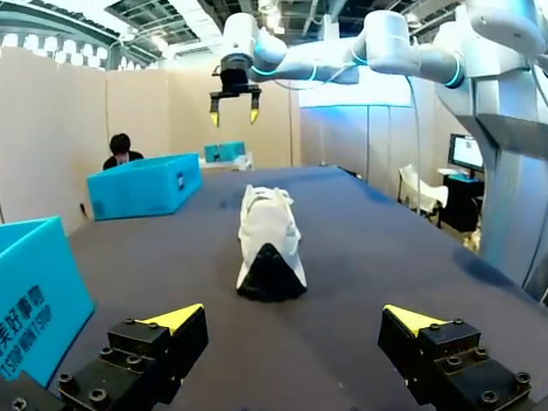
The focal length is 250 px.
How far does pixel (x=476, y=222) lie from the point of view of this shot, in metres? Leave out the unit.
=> 1.926
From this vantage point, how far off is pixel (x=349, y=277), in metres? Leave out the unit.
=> 0.334
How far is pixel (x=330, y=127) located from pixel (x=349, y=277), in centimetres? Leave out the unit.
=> 230.3
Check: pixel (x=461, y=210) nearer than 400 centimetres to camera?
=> yes
